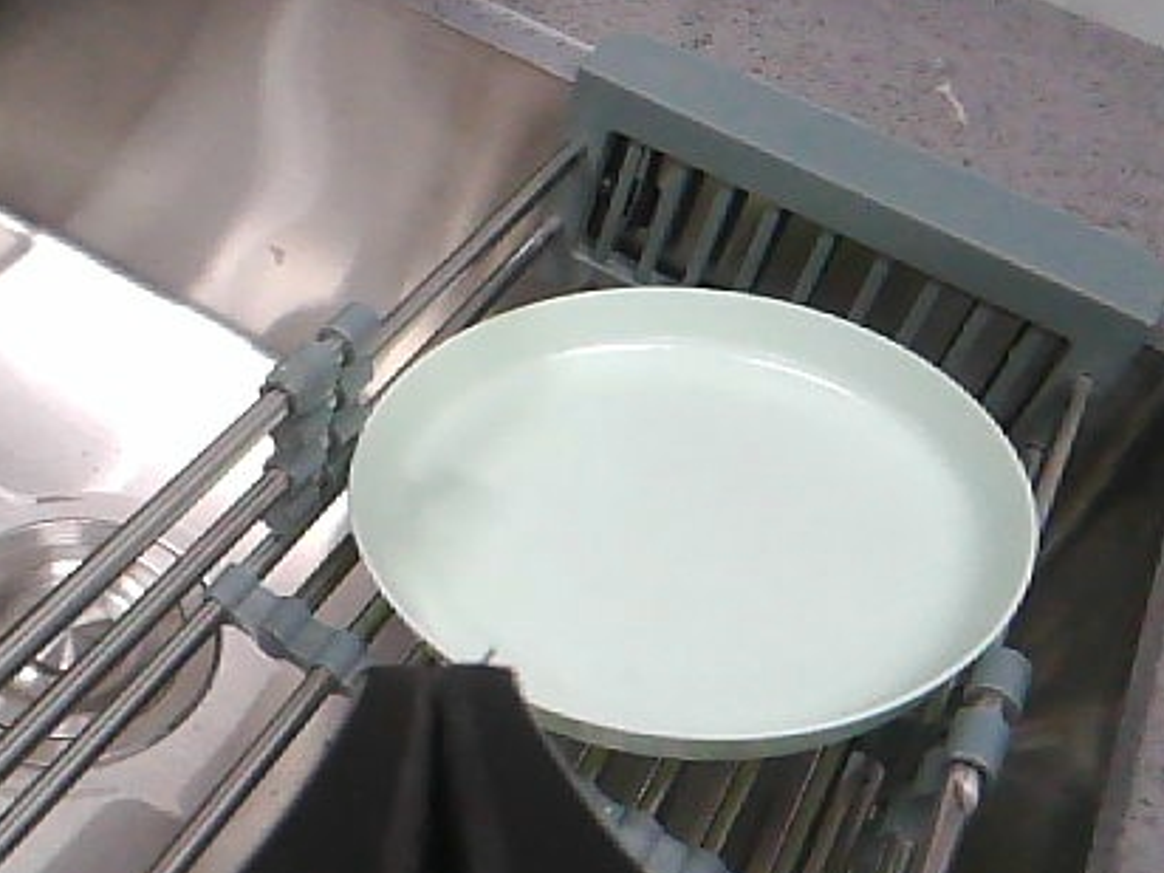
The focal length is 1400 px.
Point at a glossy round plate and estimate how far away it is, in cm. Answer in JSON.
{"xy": [730, 526], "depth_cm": 37.9}
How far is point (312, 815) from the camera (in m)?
0.090
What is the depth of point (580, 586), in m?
0.362
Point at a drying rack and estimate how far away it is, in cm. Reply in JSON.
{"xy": [690, 173], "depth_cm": 45.0}
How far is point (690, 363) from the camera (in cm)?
42.1
